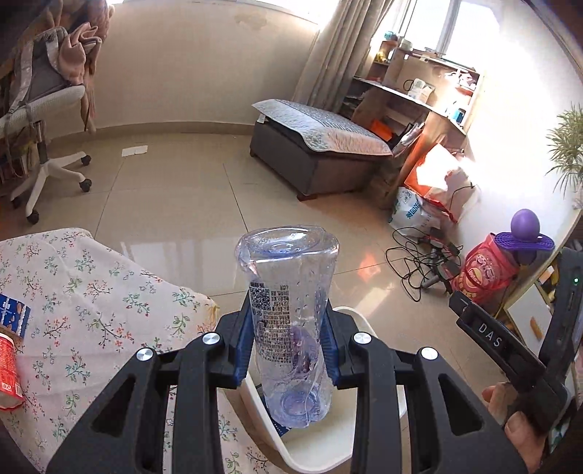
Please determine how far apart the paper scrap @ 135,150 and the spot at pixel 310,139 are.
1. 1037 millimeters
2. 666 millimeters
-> 1.
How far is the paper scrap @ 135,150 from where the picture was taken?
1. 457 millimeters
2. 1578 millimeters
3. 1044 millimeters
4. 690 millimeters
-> 3.
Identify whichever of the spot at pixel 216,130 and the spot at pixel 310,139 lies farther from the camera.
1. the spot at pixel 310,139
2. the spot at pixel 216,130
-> 2.
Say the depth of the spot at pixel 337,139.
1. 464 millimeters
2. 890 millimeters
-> 2.
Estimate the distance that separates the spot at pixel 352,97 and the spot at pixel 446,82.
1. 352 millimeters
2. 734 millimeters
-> 2.
